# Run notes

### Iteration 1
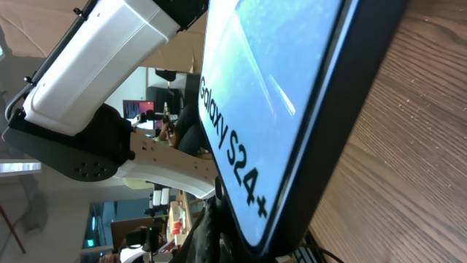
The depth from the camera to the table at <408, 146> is 272 millimeters.
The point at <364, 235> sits 325 millimeters from the camera.

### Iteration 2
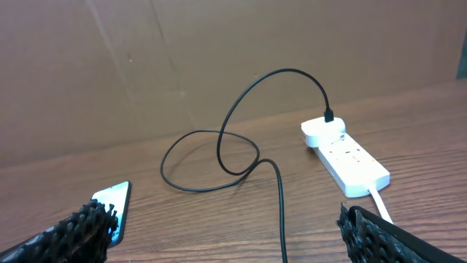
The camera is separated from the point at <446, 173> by 317 millimeters.
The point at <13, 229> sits 439 millimeters from the camera.
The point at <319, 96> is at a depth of 602 millimeters.
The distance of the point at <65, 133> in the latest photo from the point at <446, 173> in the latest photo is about 874 millimeters.
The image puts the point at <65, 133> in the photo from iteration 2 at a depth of 697 millimeters.
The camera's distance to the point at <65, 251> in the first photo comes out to 3371 millimeters.
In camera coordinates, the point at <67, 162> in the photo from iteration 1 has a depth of 276 millimeters.
